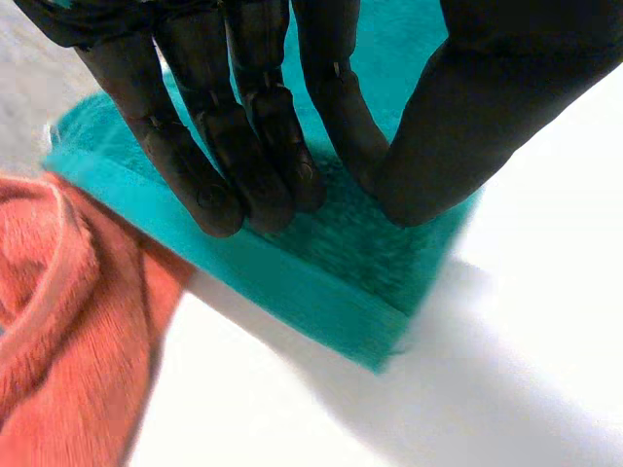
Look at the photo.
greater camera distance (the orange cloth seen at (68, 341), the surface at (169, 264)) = surface at (169, 264)
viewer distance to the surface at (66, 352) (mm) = 169
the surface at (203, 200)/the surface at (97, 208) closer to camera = surface at (203, 200)
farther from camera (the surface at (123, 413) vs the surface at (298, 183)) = surface at (123, 413)
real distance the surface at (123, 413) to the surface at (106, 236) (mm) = 88
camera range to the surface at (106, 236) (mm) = 200
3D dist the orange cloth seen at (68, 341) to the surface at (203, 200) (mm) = 113
